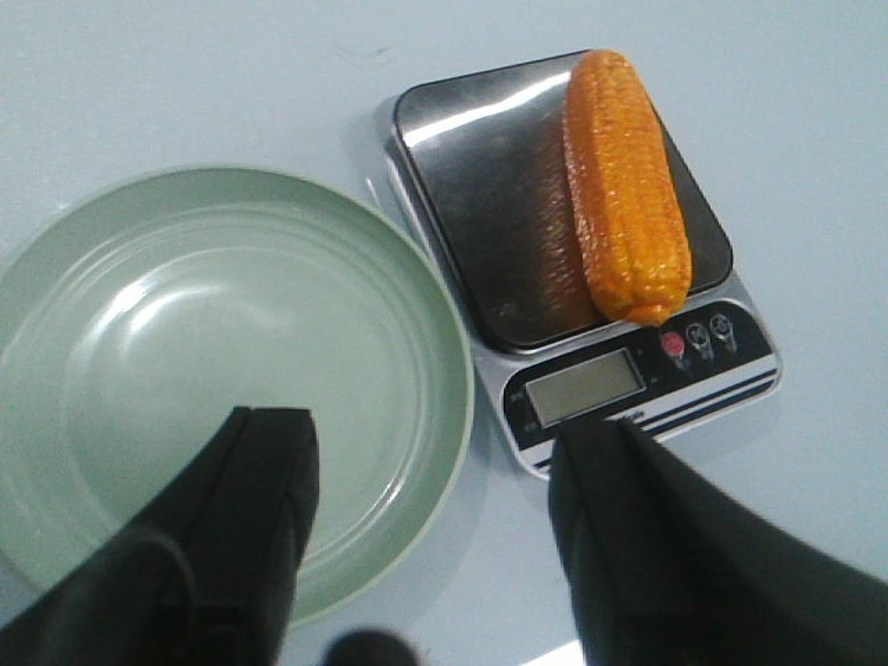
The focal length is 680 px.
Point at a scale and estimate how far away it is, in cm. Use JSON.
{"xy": [473, 142], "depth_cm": 32.4}
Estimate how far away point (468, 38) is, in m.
0.397
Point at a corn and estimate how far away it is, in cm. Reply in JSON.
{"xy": [627, 214], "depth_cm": 28.1}
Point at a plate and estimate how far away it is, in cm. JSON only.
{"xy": [192, 294], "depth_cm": 30.2}
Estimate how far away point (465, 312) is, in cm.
30.4
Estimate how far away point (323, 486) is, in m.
0.282
